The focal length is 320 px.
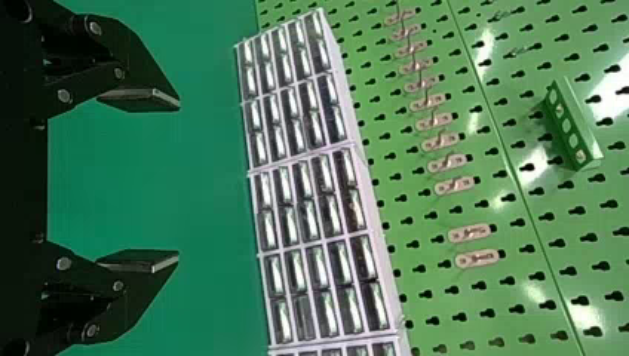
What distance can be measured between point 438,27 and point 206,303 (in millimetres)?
758

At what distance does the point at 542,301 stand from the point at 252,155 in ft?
1.977

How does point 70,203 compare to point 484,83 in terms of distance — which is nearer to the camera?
point 70,203

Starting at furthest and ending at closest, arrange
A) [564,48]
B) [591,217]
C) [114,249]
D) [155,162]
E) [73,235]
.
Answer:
[564,48]
[591,217]
[155,162]
[114,249]
[73,235]

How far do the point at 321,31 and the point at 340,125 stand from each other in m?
0.216

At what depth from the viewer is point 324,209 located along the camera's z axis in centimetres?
57.9

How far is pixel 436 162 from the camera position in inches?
26.72

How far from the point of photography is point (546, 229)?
0.585 metres

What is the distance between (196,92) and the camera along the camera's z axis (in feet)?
1.816

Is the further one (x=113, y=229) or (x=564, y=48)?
(x=564, y=48)

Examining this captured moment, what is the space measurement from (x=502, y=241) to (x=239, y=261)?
0.488m

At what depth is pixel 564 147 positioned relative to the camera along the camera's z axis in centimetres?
60.1

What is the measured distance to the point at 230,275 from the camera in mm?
511

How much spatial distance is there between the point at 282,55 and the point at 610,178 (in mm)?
670

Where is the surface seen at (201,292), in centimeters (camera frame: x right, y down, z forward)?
(-15.8, 15.4, 44.0)

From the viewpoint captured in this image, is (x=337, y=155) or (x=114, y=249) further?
(x=337, y=155)

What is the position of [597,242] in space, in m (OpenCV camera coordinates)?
(0.493, 0.108, 0.555)

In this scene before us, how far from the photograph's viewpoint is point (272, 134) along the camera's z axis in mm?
656

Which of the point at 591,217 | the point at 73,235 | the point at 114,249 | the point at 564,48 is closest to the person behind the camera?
the point at 73,235

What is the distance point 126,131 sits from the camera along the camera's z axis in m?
0.392

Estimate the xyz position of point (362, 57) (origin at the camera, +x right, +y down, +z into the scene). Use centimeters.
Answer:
(11.7, -31.1, 80.2)

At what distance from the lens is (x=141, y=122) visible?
417 millimetres

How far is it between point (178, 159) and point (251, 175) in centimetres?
19.3
